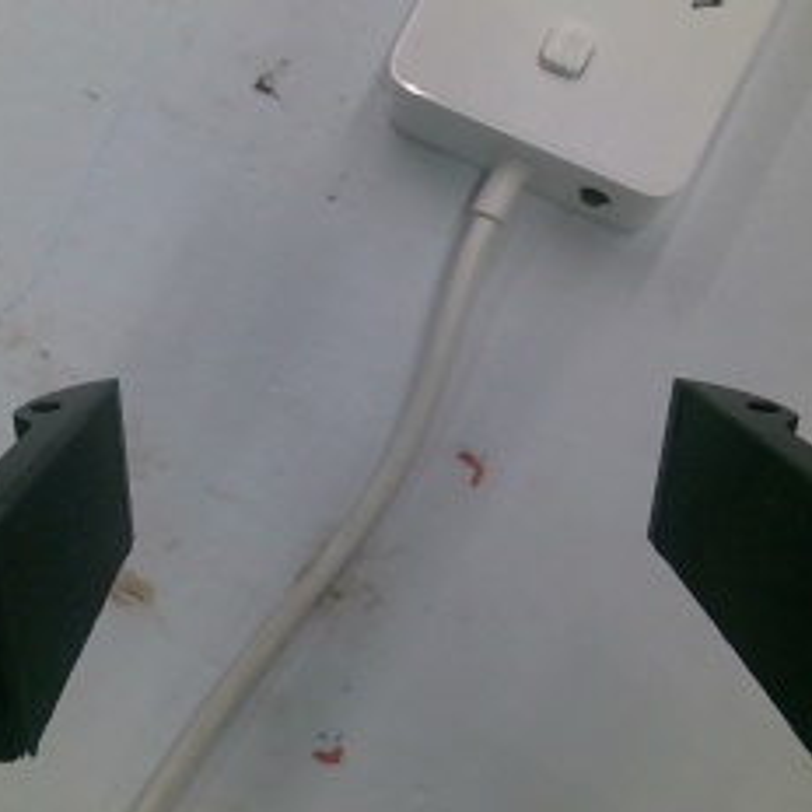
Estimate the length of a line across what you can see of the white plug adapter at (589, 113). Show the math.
Physical span: about 8.7 cm
Opposite edges: (393, 113), (722, 113)
Apparent span = 722 - 393 = 329 px
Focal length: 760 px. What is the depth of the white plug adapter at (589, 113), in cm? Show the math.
Distance = focal length * physical span / apparent span = 760 * 8.7 / 329 = 20.1 cm
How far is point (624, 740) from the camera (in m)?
0.22
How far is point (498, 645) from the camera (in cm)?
22.3
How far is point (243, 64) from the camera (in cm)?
24.2
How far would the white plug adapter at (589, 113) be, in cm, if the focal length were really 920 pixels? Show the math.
Distance = focal length * physical span / apparent span = 920 * 8.7 / 329 = 24.3 cm
